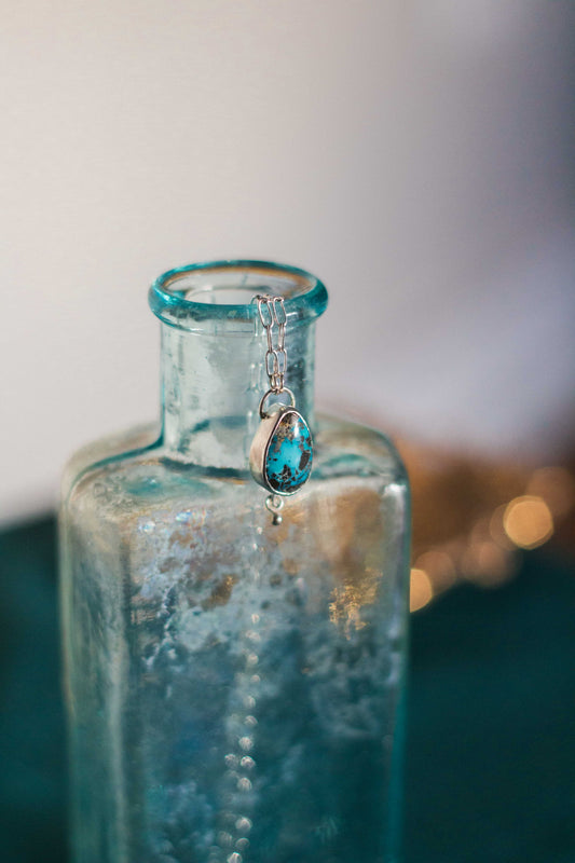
[INFO] point (358,605) depth estimate: 26 centimeters
[INFO] depth to the pendant: 23 centimeters
[INFO] depth of the bottle neck: 24 centimeters
[INFO] the bottle lip distance to camera: 25 centimeters
[INFO] the silver chain range from camera: 23 centimeters
[INFO] the bottle lip at (221,285) ↔ the silver bezel setting at (264,447) distance: 4 centimeters
[INFO] the silver bezel setting distance from lens: 23 centimeters
